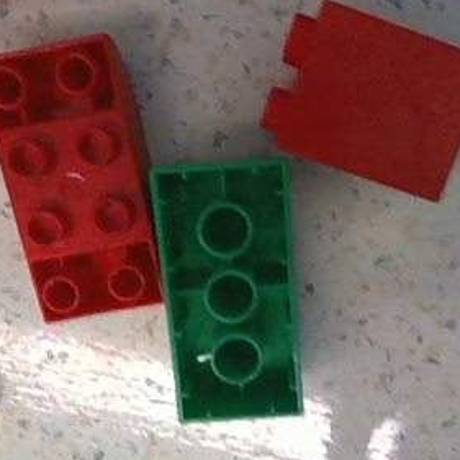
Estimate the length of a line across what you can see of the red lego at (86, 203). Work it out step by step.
Actual size ≈ 6.3 cm
Opposite edges: (44, 47), (116, 310)
Size in the image = √((116 − 44)² + (310 − 47)²) = 273 px
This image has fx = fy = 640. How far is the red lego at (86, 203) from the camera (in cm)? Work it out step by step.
Distance from the camera = focal length × actual size / size in the image = 640 × 6.3 / 273 = 14.8 cm
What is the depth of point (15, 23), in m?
0.16
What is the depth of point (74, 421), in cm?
18.6
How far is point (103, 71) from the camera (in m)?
0.15
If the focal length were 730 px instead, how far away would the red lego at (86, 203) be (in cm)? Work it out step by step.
Distance from the camera = focal length × actual size / size in the image = 730 × 6.3 / 273 = 16.8 cm
